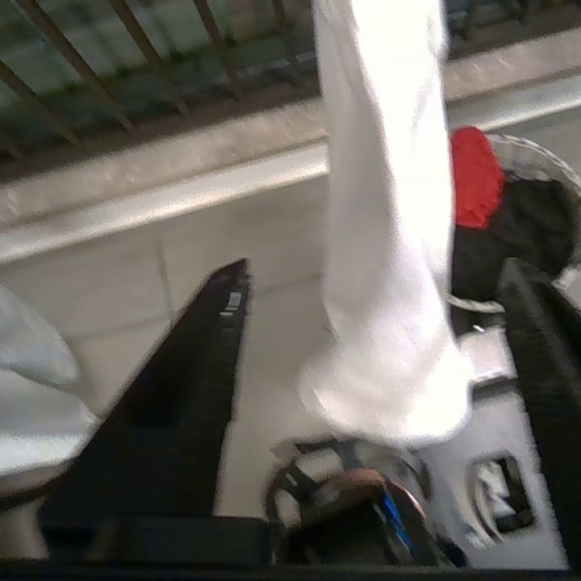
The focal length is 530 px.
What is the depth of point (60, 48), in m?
0.94
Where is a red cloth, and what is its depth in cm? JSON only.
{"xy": [478, 176], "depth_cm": 99.0}
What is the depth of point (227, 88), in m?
1.14
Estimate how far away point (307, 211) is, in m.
1.42
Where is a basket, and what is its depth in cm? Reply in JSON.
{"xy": [528, 162], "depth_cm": 104.7}
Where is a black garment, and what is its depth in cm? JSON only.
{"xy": [532, 228], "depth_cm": 99.8}
